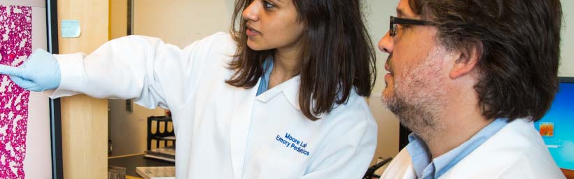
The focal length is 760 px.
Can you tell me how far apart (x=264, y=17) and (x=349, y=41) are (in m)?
0.20

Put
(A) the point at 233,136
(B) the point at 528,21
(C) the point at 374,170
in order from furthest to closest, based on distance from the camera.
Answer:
(C) the point at 374,170, (A) the point at 233,136, (B) the point at 528,21

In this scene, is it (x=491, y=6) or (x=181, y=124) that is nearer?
(x=491, y=6)

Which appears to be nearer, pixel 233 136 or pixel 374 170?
pixel 233 136

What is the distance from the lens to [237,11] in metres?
1.76

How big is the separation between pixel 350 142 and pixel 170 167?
3.72 ft

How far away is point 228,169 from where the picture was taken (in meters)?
1.55

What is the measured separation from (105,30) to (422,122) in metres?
0.67

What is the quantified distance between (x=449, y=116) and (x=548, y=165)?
0.16 m

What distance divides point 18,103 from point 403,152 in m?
0.72

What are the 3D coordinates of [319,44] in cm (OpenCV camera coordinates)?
(7, -9, 157)

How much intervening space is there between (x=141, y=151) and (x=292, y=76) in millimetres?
1815

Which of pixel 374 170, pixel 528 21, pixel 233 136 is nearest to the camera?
pixel 528 21

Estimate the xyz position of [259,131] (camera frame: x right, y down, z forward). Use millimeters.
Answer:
(-58, 86, 1571)

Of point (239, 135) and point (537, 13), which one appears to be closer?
point (537, 13)

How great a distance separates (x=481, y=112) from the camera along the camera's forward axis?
3.95 feet

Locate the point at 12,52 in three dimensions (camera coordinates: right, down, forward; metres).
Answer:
(-0.50, -0.07, 1.34)

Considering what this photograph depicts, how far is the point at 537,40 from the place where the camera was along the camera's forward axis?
1196 millimetres

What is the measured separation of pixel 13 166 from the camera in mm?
1338

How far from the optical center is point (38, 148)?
1.37 m

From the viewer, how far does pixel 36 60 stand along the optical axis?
4.31 ft

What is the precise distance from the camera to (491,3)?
119 centimetres

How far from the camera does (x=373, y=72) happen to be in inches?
68.1
